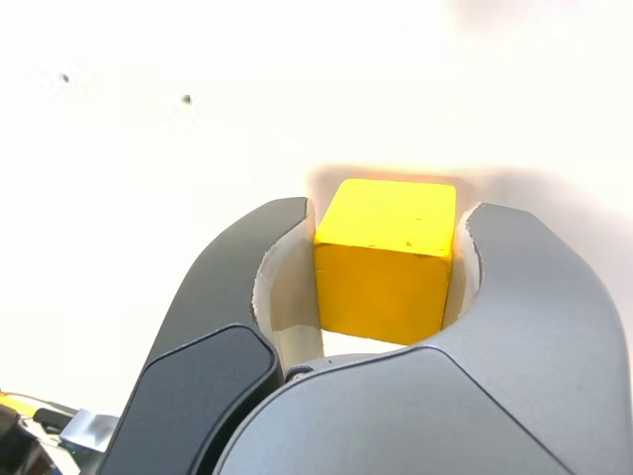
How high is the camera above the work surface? The camera is at 13.9 cm.
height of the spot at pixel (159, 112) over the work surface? It's 0.0 cm up.
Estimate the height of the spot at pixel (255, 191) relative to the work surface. It's 0.0 cm up.
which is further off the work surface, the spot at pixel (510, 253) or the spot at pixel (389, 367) The spot at pixel (389, 367) is higher.
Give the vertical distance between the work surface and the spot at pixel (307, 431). It's 11.3 cm up.
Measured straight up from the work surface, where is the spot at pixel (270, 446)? Its height is 11.6 cm.
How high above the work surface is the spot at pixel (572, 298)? It's 7.9 cm up.
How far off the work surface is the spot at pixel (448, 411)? Its height is 10.6 cm.
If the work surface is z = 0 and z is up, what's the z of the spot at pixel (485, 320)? It's 8.8 cm up.
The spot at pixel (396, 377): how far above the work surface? It's 10.2 cm up.
